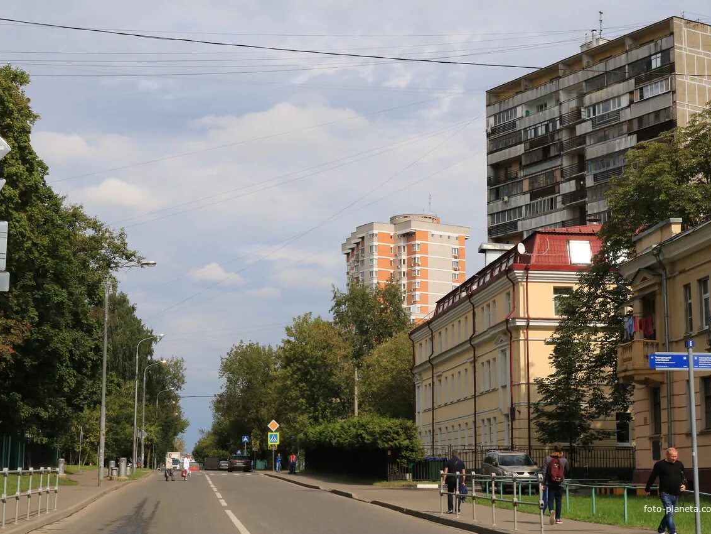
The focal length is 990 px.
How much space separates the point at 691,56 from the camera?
71.7 m

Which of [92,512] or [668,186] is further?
[668,186]

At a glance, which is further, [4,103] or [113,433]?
[113,433]

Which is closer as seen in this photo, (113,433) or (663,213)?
(663,213)

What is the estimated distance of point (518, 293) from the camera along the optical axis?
50362 millimetres

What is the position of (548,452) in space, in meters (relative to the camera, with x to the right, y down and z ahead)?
(9.14, 8.77, 47.12)

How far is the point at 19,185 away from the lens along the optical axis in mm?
36010

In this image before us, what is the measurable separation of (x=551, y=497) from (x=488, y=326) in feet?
109

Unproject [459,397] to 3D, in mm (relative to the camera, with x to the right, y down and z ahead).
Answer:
(6457, 8121, 61877)

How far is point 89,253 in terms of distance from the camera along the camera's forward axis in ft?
179

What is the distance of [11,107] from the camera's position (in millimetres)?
35759

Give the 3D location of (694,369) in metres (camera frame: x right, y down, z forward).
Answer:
(5.16, 1.55, 15.13)

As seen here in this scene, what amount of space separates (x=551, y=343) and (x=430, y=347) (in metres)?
26.4

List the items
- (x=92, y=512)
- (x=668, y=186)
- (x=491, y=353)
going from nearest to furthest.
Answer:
(x=92, y=512), (x=668, y=186), (x=491, y=353)

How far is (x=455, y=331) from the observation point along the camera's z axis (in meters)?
63.5

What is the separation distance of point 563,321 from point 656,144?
9.20 m

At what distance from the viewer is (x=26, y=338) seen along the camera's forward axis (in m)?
40.8

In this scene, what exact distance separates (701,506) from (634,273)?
14.5m

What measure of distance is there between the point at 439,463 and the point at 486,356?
11399 mm

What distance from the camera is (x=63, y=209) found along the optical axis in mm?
52480

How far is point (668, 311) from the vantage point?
31423 millimetres

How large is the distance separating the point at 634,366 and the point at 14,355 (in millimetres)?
25374

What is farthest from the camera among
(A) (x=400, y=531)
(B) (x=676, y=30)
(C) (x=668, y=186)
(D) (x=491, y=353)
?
(B) (x=676, y=30)
